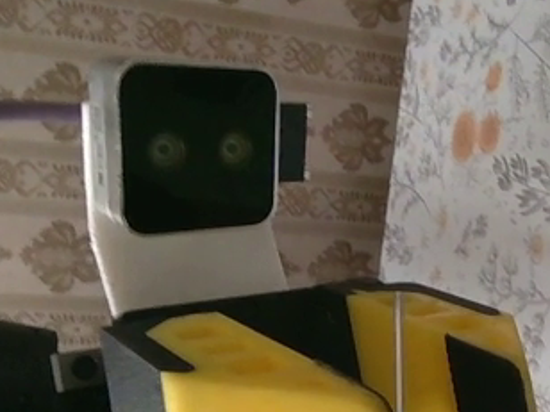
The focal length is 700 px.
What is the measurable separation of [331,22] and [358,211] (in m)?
0.19

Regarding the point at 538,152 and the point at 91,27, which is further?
the point at 91,27

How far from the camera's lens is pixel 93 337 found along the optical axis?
2.283ft

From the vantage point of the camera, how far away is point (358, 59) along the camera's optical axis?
718mm

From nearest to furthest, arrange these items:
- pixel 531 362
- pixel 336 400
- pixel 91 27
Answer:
pixel 336 400
pixel 531 362
pixel 91 27

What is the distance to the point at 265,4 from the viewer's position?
2.276 ft

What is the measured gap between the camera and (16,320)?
26.82 inches

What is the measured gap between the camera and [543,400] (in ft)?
1.27

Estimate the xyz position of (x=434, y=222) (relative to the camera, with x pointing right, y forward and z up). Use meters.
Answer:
(0.130, 0.561, -0.013)

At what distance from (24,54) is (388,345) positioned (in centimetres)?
57.7

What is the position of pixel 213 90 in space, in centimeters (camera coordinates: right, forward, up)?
(-1.5, 18.5, 2.9)

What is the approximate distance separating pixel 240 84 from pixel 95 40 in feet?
1.69

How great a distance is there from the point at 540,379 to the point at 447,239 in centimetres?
16.4

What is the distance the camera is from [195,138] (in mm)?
185

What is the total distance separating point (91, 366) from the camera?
0.588 ft

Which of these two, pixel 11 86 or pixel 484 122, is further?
pixel 11 86

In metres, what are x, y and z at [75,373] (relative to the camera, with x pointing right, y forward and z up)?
(-0.048, 0.178, -0.042)

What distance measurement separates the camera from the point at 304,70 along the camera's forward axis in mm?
708

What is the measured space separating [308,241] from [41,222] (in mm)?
250

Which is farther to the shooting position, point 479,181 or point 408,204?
point 408,204

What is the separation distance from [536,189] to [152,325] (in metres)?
0.33

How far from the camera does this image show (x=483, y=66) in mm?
503

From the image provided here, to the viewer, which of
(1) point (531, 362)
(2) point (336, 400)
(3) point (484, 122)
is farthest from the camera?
(3) point (484, 122)
